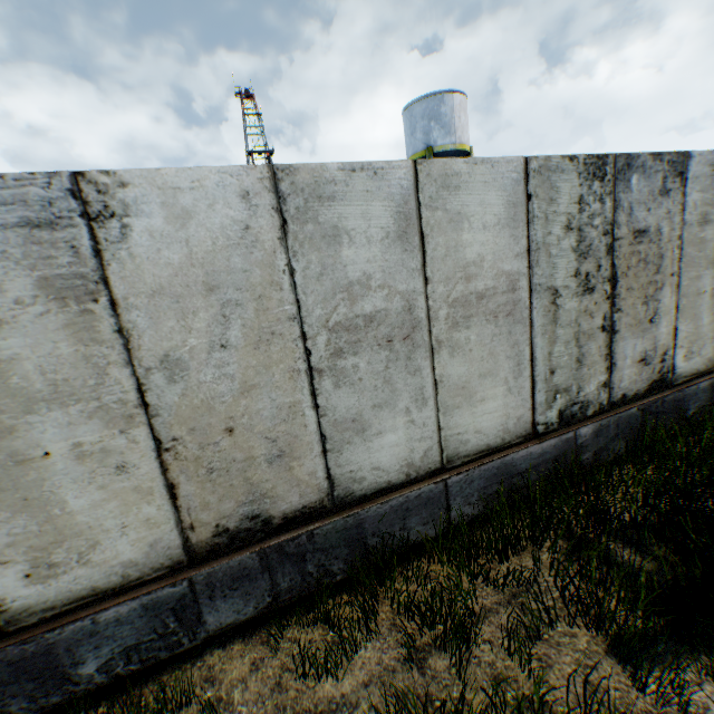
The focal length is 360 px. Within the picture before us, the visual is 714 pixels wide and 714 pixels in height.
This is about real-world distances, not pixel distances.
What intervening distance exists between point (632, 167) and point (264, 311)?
429 centimetres

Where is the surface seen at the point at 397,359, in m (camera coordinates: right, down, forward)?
(0.37, 0.03, 3.26)

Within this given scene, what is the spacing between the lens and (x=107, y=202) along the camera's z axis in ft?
7.54

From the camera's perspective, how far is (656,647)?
7.44ft

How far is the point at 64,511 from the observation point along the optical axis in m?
2.50

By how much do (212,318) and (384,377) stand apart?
5.00ft

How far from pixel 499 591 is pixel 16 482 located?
3.87 m

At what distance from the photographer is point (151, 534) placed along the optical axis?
8.96 feet

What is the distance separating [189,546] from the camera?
9.36 feet

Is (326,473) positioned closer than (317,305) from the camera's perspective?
No

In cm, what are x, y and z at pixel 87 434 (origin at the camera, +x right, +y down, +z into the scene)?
(-186, 54, 247)

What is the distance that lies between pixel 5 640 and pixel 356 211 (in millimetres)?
4010

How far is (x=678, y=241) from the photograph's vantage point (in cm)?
443

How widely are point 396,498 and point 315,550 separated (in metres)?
0.89

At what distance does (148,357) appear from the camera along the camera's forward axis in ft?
8.29

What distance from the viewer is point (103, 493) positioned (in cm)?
257

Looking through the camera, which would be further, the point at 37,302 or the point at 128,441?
the point at 128,441

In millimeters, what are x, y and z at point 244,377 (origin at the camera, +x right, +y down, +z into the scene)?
(-877, 161, 2793)

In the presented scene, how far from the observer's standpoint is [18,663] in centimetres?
251

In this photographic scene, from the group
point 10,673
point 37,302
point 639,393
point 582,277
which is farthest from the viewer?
point 639,393

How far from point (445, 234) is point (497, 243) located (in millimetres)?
593

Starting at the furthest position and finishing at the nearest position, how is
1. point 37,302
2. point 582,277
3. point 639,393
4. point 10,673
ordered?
1. point 639,393
2. point 582,277
3. point 10,673
4. point 37,302

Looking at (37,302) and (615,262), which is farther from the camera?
(615,262)
